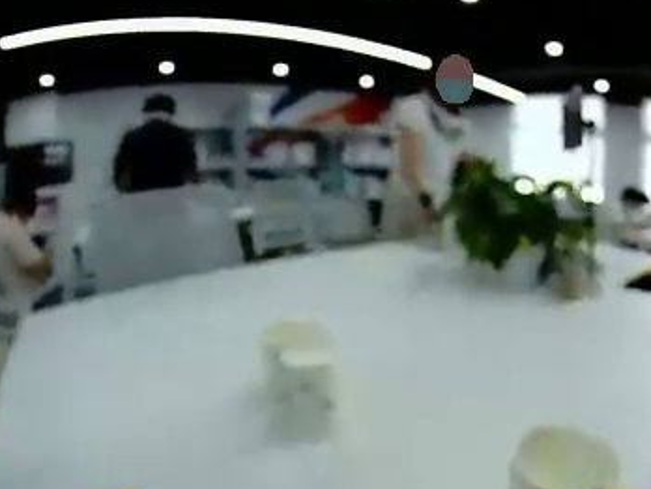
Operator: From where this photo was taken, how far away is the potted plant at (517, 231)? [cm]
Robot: 81.2 cm
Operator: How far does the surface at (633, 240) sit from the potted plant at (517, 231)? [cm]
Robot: 301.0 cm
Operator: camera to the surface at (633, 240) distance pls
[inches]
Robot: 109.4 in
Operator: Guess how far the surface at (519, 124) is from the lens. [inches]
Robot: 224.4 in
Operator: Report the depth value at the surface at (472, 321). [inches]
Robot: 26.8 in
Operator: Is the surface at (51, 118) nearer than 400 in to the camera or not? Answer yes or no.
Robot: yes
